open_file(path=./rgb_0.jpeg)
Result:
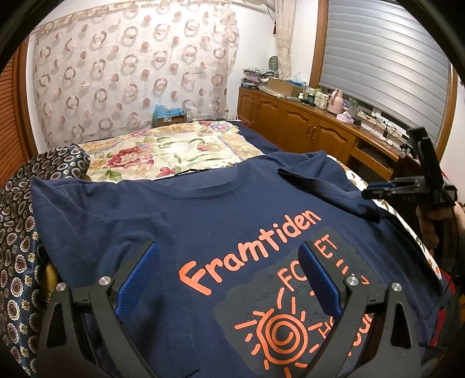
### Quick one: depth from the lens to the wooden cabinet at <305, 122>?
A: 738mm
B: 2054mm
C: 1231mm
C

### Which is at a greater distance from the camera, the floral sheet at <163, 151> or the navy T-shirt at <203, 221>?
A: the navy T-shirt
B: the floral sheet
B

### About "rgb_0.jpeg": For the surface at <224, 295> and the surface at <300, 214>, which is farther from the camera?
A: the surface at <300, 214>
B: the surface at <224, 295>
A

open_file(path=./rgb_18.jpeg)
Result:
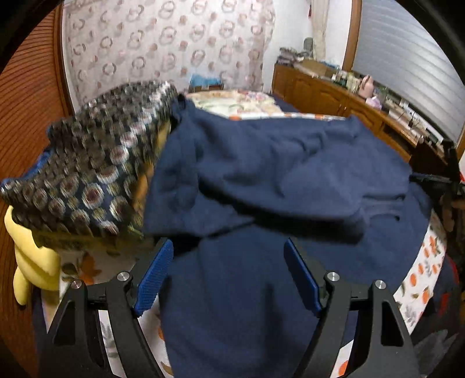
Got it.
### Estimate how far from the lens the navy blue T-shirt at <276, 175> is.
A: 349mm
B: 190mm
B

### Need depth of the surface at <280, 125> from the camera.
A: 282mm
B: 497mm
A

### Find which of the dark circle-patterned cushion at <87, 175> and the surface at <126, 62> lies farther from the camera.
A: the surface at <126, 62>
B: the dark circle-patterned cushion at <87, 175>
A

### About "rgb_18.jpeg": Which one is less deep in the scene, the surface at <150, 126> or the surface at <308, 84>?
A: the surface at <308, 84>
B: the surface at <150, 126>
B

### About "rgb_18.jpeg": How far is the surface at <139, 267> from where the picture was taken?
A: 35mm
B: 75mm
B

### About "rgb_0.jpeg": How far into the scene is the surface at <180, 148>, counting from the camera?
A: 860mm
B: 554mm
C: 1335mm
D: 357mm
A

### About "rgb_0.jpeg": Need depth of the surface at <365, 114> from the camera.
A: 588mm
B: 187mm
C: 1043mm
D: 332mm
C

